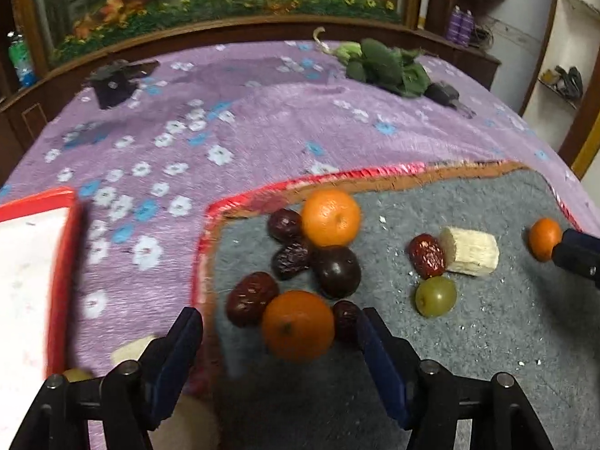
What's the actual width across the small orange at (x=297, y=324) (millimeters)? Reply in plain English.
I'd put it at 32 mm.
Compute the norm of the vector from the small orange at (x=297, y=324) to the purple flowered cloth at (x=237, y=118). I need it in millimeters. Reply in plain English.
roughly 239 mm
